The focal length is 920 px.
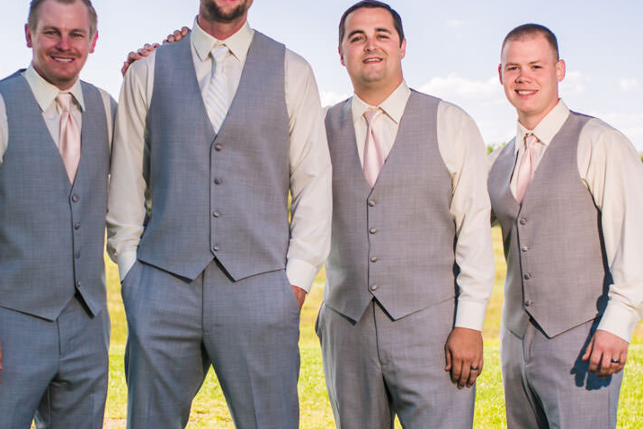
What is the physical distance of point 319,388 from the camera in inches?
438

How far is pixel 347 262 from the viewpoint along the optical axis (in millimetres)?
3634

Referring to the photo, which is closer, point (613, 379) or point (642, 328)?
point (613, 379)

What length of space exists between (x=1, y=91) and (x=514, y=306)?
227 centimetres

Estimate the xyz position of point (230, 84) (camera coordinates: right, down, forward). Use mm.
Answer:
(-354, -501, 3558)

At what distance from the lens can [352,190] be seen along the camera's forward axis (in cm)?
366

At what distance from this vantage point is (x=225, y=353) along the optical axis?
3.43 meters

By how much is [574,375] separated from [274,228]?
4.43 feet

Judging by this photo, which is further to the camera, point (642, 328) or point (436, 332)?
point (642, 328)

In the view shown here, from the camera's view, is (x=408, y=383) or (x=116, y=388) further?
(x=116, y=388)

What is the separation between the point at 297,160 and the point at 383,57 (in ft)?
1.82

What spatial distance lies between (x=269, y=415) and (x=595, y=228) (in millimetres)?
1531

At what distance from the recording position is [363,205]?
3642 millimetres

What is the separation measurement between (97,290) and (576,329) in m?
1.92

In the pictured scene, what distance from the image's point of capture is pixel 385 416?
3689 millimetres

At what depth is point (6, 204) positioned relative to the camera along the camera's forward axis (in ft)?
11.3

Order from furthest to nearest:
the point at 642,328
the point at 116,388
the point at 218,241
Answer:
the point at 642,328, the point at 116,388, the point at 218,241

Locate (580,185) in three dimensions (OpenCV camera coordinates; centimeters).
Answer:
(105, -11, 381)

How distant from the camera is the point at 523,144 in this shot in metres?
3.99

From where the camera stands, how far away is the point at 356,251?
142 inches

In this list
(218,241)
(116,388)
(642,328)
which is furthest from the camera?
(642,328)

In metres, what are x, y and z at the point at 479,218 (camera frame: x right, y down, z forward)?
(0.62, 0.02, 3.67)

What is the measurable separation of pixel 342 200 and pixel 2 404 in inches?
60.8
